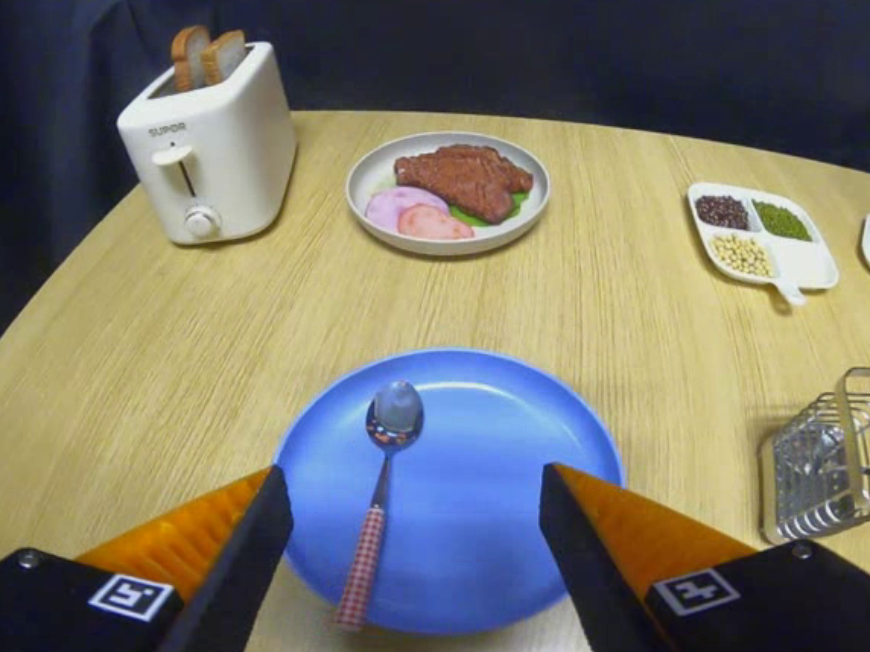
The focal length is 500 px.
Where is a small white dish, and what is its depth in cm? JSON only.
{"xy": [373, 177], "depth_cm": 50.8}
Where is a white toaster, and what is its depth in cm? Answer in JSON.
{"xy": [210, 134], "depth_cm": 36.7}
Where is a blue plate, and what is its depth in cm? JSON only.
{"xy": [467, 572], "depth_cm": 22.7}
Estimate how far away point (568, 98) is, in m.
0.641
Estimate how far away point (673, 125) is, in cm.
62.0
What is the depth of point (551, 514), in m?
0.132
